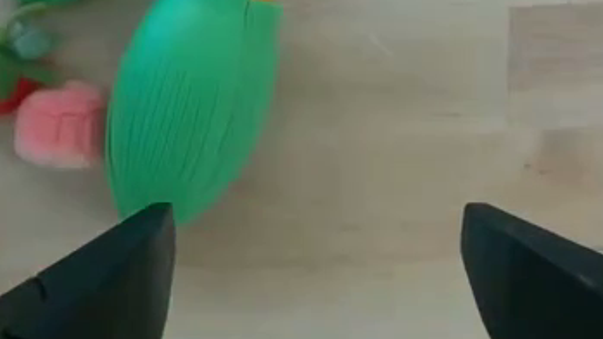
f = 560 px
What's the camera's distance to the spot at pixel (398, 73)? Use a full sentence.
The picture puts the spot at pixel (398, 73) at a depth of 7.7 in.
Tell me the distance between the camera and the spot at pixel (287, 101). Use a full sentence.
From where the picture was taken, the spot at pixel (287, 101) is about 7.8 in away.
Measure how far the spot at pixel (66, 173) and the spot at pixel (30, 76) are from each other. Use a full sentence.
A string stretched from the spot at pixel (66, 173) to the spot at pixel (30, 76) would measure 1.6 in.
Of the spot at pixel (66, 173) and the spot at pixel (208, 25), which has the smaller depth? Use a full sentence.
Of the spot at pixel (66, 173) and the spot at pixel (208, 25), the one in front from the camera's view is the spot at pixel (208, 25).
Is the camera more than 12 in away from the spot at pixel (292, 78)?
Nope.
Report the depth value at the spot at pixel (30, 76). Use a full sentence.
The spot at pixel (30, 76) lies at roughly 7.1 in from the camera.
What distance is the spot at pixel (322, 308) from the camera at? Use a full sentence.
The camera's distance to the spot at pixel (322, 308) comes out to 8.5 in.
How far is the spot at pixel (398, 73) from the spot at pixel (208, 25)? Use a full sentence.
distance from the spot at pixel (398, 73) to the spot at pixel (208, 25) is roughly 2.9 in
